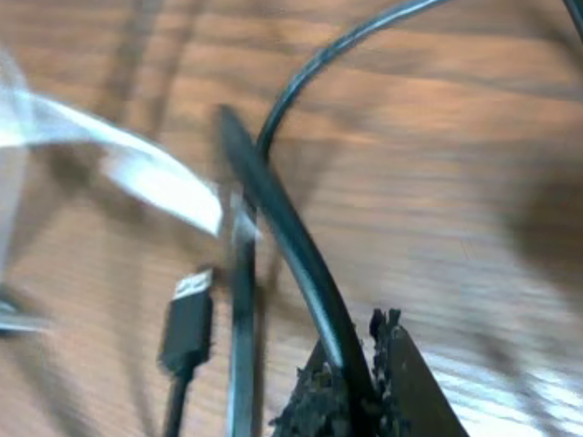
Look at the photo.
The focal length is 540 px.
1. Tell me how far into the scene the spot at pixel (171, 316) sits, measured from the camera.
19.9 cm, roughly.
2. Which is further into the scene, the spot at pixel (75, 431) or the spot at pixel (204, 298)?
The spot at pixel (75, 431) is the farther one.
3. what is distance of the spot at pixel (426, 262) to the camera
I'd estimate 15.2 cm.
4. distance from camera to the spot at pixel (378, 108)?
Somewhere near 16.2 cm.
5. How far does the spot at pixel (378, 108) sit from the spot at pixel (204, 298)?
It comes to 8.9 cm.
6. Need depth of the spot at pixel (55, 240) from the camera.
It's 25.2 cm away.
7. Estimate the camera's range to the spot at pixel (274, 297).
18.2 cm, roughly.
